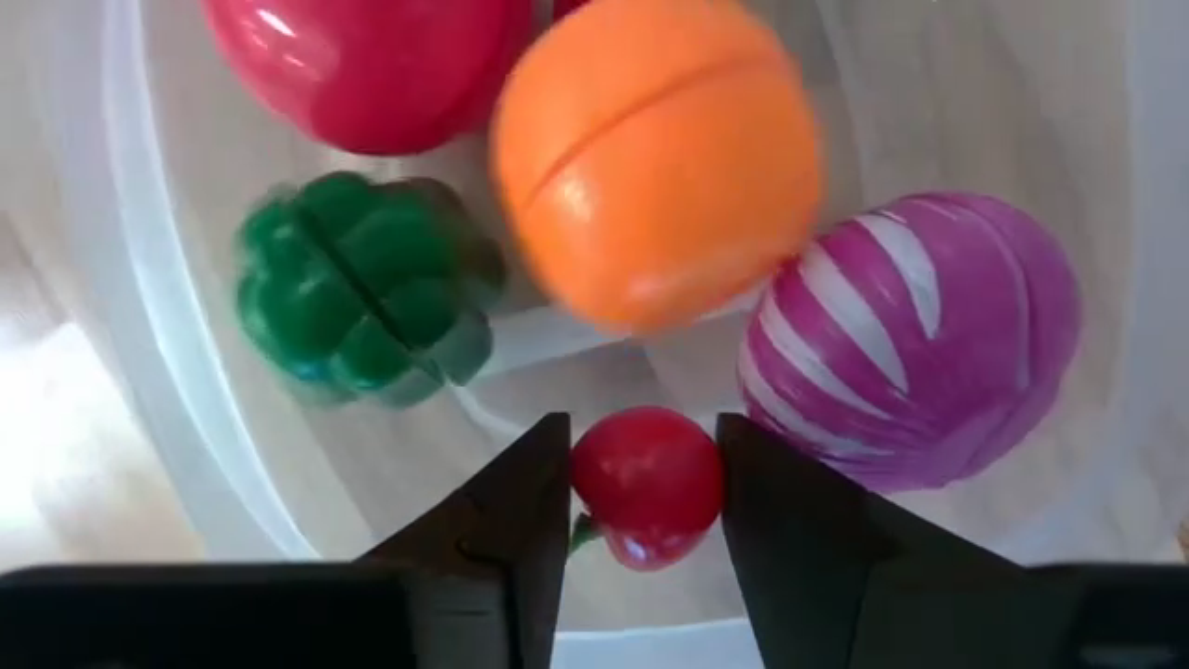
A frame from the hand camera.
The green pepper vs the red tomato at (645,463): which is smaller in real life?
the red tomato
Moving the red tomato at (645,463) toward the pink crinkled ball: up or down, as seen in the picture?
up
Move the pink crinkled ball, not the camera: which way, horizontally, gets it centred in the image?
left
Along the horizontal axis of the image, is the pink crinkled ball left or right of the green pepper?
right
With respect to the pink crinkled ball, is the red tomato at (645,463) on the right or the left as seen in the photo?
left
In the image, to move the red tomato at (645,463) to the green pepper, is the direction down or up?
up
